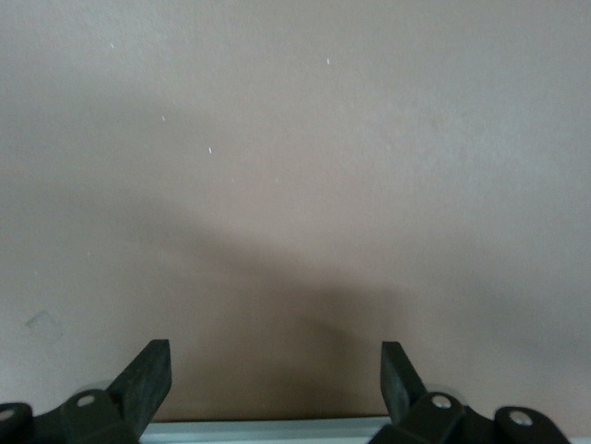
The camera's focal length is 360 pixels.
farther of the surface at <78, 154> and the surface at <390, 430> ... the surface at <78, 154>
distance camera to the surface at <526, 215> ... 26cm
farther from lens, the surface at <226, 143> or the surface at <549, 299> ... the surface at <549, 299>
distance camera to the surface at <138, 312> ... 27cm
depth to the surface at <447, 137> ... 24cm
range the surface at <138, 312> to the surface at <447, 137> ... 25cm
